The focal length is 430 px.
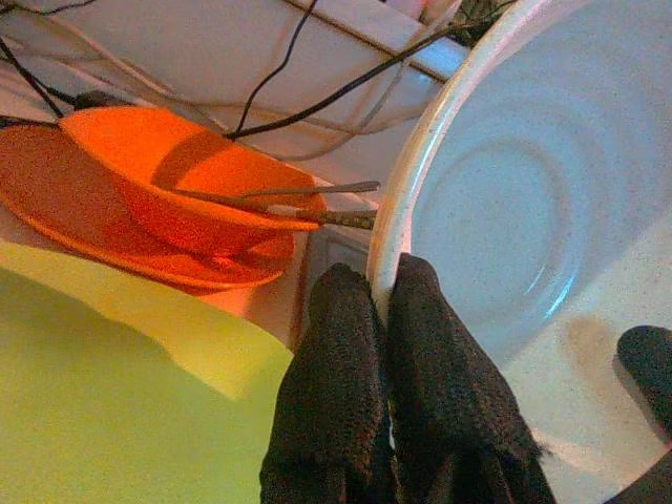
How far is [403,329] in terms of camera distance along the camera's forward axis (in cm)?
7.1

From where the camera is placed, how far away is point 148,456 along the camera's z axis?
16.7 cm

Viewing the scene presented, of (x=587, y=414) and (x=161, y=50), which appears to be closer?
(x=587, y=414)

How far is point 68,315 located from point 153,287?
0.04 metres

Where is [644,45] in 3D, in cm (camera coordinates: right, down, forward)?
(8.5, -5.9, 11.6)

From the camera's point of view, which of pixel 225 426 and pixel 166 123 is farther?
pixel 166 123

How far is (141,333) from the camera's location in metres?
0.21

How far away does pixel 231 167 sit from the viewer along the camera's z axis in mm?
388

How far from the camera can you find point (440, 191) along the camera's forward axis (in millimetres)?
128

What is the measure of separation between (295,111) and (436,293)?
435mm

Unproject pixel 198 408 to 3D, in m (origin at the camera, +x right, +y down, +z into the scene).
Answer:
(-0.064, 0.069, 0.193)

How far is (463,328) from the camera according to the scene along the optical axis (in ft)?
0.23

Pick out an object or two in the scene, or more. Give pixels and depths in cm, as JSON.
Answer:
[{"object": "orange bowl", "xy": [180, 184], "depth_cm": 36.2}, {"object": "orange plate", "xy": [64, 206], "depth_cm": 26.0}]

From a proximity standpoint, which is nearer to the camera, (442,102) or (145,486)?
(442,102)

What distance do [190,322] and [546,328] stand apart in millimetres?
173

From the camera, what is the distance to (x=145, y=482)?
6.24 inches

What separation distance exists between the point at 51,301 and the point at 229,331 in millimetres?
85

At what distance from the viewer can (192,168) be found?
371 millimetres
